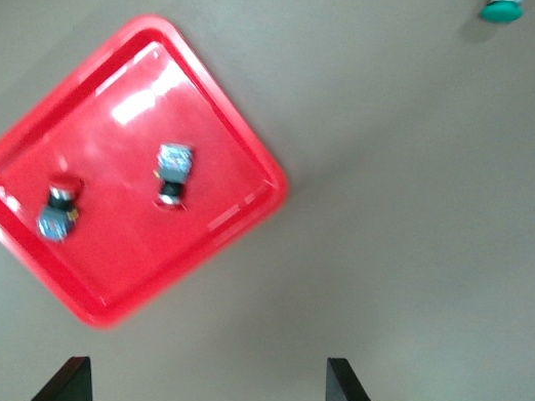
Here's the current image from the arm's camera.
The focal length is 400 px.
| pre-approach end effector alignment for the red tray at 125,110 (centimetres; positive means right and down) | -12.2, -16.0 |
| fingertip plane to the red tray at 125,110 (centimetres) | 32.2 |
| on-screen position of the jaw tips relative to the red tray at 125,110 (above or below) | below |
